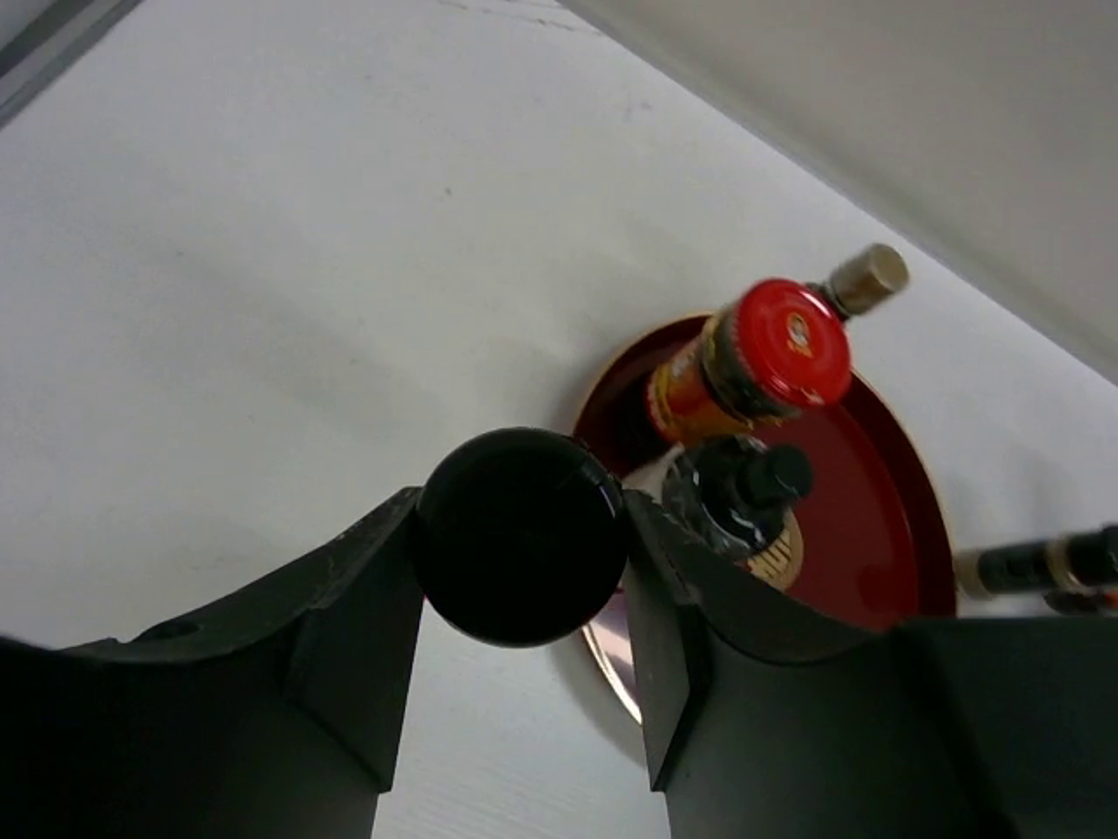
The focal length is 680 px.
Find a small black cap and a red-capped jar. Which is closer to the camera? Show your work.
Small black cap: at (521, 542), depth ≈ 12.7 cm
Red-capped jar: at (771, 357), depth ≈ 30.5 cm
Depths: 12.7 < 30.5
Answer: small black cap
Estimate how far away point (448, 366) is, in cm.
39.7
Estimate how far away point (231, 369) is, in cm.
35.0
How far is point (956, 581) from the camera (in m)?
0.46
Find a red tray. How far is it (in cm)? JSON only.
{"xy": [876, 568], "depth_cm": 46.7}
